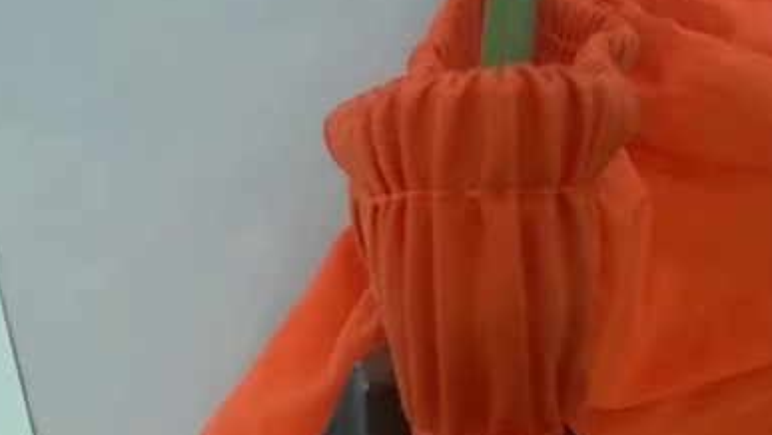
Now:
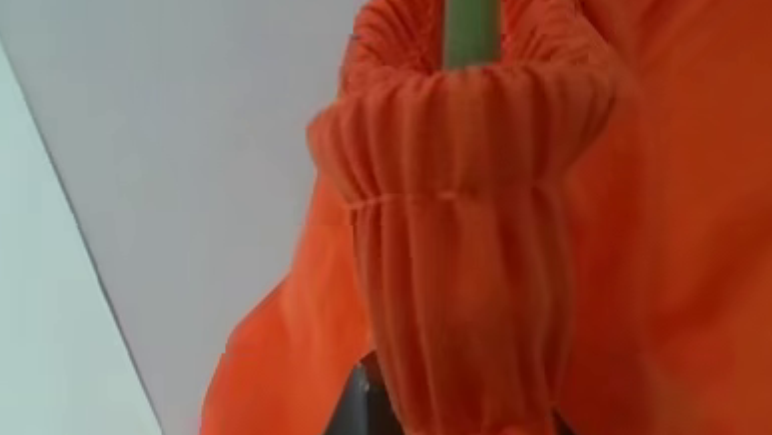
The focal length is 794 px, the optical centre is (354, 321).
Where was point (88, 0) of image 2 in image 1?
[68, 198]
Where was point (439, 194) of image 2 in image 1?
moved
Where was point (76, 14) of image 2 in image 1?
[53, 209]
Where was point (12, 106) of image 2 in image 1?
out of view
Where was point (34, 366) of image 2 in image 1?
out of view
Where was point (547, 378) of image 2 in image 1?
on the gripper
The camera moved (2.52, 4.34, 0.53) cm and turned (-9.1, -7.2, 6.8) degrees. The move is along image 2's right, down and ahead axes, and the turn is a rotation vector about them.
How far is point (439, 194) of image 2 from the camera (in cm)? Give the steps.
Match in image 1: it moved, so can't triangulate
Depth ~ 6.2 cm
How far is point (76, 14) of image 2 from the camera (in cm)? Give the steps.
Match in image 1: (53, 209)
Lens distortion: small
Without the rotation = (53, 209) rotated by (9.1, 7.2, -6.8) degrees = (137, 115)
Shift in y = 115 - 14 = 101 px
Pixels from centre = 115 - 321 = -206 px
Depth = (focal length * move down - pixels from centre * move ahead) / shift = (794 * 4.34 - (-206) * 0.53) / 101 = (3445.96 - (-109.18)) / 101 = 3555.14 / 101 = 35.2 cm
